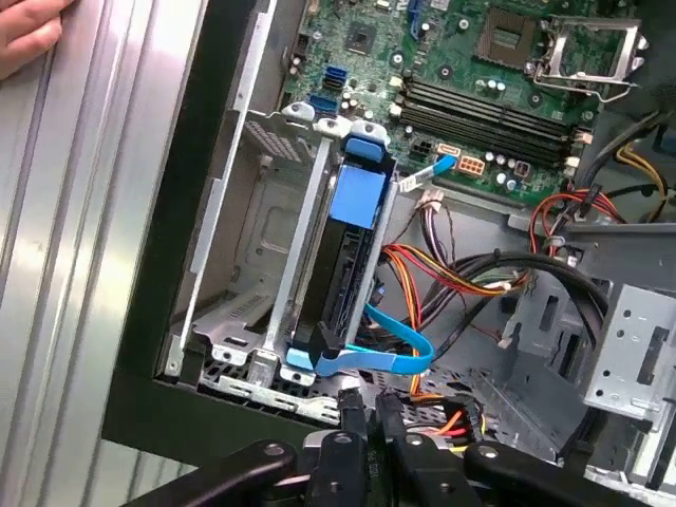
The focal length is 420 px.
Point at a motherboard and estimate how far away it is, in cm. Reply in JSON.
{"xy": [439, 71], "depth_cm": 33.7}
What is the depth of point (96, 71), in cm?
35.7
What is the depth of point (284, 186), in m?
0.361
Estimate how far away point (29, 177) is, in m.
0.364
